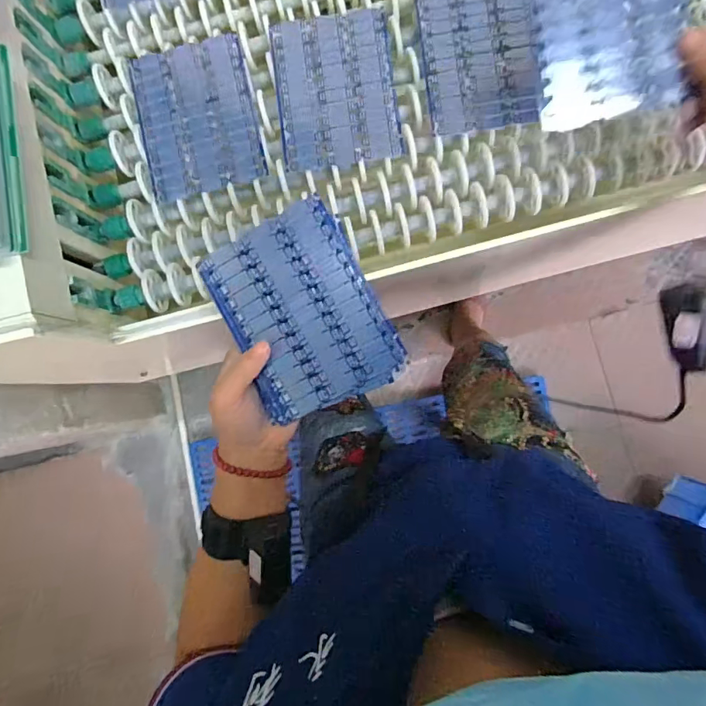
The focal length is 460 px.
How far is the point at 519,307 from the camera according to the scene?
1.329 meters

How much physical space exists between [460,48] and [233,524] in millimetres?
464

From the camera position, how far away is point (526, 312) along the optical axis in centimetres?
132.9

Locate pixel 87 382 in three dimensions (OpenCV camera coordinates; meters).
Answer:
(-0.573, 0.063, 0.999)

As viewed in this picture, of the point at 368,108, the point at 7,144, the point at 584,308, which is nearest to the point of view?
the point at 7,144

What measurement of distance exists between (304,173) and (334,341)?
0.170 meters

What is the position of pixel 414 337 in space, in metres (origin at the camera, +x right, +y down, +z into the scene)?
(0.182, -0.047, 1.368)

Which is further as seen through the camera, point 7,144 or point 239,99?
point 239,99

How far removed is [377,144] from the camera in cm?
41.9

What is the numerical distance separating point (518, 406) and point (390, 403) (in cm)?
68.6

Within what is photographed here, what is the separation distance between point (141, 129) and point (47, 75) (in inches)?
3.85

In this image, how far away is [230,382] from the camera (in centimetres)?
34.3

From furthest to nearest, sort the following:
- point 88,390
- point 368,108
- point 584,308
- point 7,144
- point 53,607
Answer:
point 53,607
point 584,308
point 88,390
point 368,108
point 7,144

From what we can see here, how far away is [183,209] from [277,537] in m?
0.304

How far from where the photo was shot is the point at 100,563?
1780 millimetres

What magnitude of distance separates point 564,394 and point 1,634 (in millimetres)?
2178

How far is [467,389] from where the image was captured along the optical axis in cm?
75.8

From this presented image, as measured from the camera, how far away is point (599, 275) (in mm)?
1250

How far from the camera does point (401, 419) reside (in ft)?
4.291

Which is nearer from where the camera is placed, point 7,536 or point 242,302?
point 242,302

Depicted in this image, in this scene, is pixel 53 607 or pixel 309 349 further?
pixel 53 607

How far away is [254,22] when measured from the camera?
452mm

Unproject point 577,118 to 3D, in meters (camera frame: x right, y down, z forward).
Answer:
(0.163, -0.170, 0.336)
